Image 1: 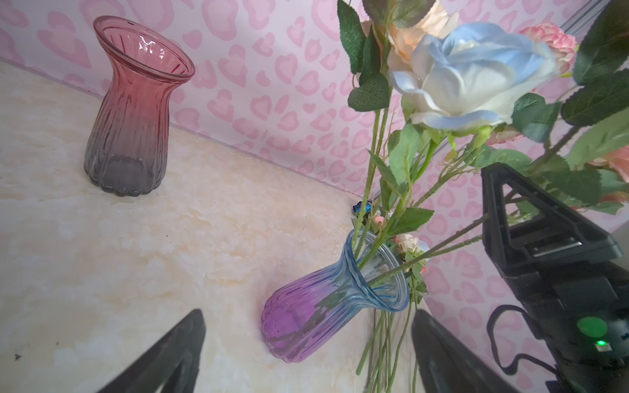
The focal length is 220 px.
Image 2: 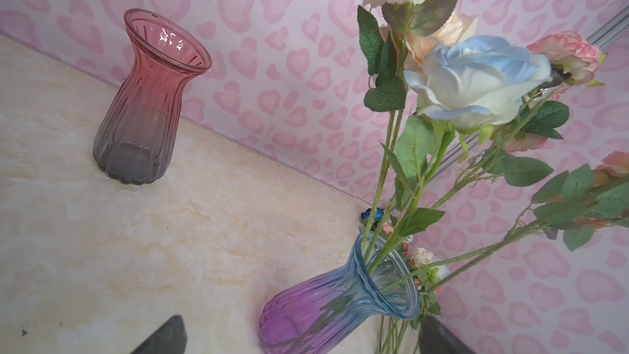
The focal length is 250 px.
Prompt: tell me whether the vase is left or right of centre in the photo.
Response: left

